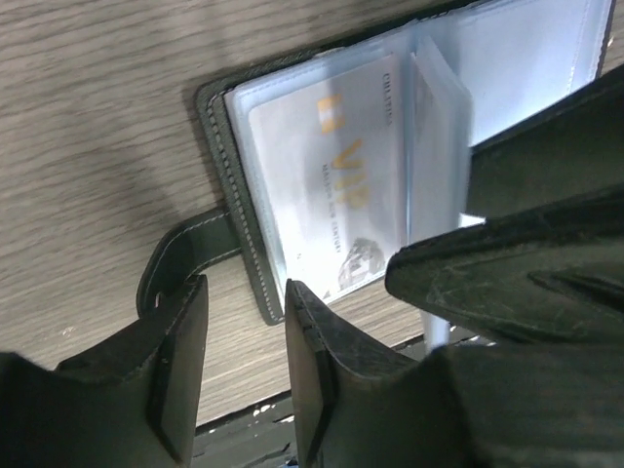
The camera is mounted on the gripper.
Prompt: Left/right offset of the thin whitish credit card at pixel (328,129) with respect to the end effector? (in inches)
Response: 1.1 in right

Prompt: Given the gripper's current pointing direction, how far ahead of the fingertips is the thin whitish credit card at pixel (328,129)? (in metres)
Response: 0.032 m

